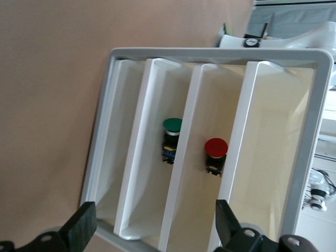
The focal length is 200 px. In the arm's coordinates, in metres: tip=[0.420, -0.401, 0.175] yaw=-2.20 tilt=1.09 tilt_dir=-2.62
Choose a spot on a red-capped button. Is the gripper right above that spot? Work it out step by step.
Red-capped button: at (215, 152)
Where the gripper would land: (30, 148)
Offset right in the image ≈ 0.189 m
Offset up in the image ≈ -0.059 m
Image right, in the arm's axes = (cos(yaw), sin(yaw)) = (cos(-2.20), sin(-2.20)) = (-0.589, -0.808)
Image up, in the arm's axes = (-sin(yaw), cos(yaw)) = (0.808, -0.589)
Move = offset right * image right + offset up * image up = 0.189 * (-0.589, -0.808) + (-0.059) * (0.808, -0.589) = (-0.159, -0.118) m
Target = tip + move = (0.420, -0.401) + (-0.159, -0.118) = (0.261, -0.519) m
Distance to move = sqrt((-0.159)^2 + (-0.118)^2) = 0.198 m
Lined up (within 0.02 m)? 0.198 >= 0.02, so no
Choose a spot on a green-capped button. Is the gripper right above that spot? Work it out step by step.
Green-capped button: at (171, 137)
Where the gripper would land: (30, 148)
Offset right in the image ≈ 0.162 m
Offset up in the image ≈ -0.036 m, ignoring height (the point only appears above the landing spot because of the viewpoint)
Image right, in the arm's axes = (cos(yaw), sin(yaw)) = (cos(-2.20), sin(-2.20)) = (-0.589, -0.808)
Image up, in the arm's axes = (-sin(yaw), cos(yaw)) = (0.808, -0.589)
Move = offset right * image right + offset up * image up = 0.162 * (-0.589, -0.808) + (-0.036) * (0.808, -0.589) = (-0.125, -0.110) m
Target = tip + move = (0.420, -0.401) + (-0.125, -0.110) = (0.295, -0.511) m
Distance to move = sqrt((-0.125)^2 + (-0.110)^2) = 0.167 m
Lined up (within 0.02 m)? 0.167 >= 0.02, so no
